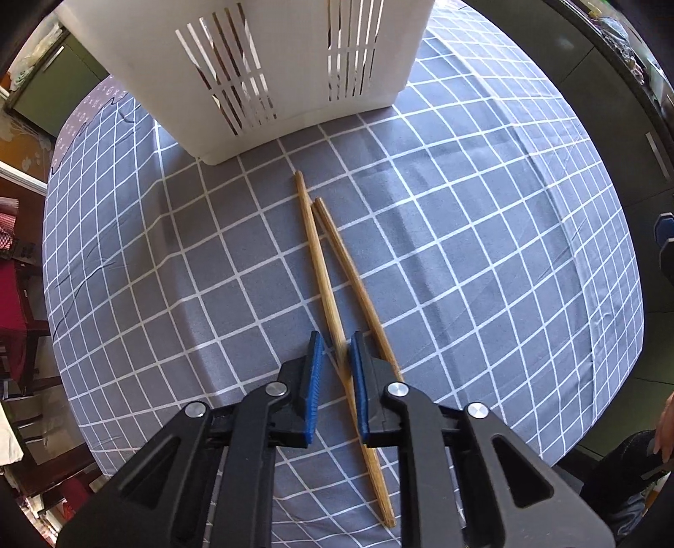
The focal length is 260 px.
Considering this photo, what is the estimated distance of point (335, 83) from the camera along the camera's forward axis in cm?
10.5

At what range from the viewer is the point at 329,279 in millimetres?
132

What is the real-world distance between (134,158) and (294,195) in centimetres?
14.1

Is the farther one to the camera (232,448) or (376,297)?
(376,297)

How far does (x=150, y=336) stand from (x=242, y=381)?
6.8 centimetres

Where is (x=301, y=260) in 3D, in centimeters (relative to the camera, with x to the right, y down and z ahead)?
(-1.8, -0.7, 13.3)

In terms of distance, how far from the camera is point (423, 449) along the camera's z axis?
50mm

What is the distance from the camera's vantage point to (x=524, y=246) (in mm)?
135

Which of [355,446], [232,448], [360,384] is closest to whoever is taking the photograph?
[232,448]

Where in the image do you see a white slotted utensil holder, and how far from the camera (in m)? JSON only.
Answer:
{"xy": [269, 63], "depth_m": 0.079}

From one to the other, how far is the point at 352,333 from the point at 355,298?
0.059 feet

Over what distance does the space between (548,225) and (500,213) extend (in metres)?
0.047

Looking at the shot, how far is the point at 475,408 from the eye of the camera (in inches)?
2.36

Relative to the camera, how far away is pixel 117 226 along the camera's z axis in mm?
135

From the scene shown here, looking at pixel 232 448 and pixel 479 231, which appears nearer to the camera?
pixel 232 448

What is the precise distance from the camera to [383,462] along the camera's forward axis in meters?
0.122

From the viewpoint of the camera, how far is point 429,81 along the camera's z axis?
0.481 ft

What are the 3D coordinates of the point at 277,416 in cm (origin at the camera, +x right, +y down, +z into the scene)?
(-1.8, 4.3, 6.9)
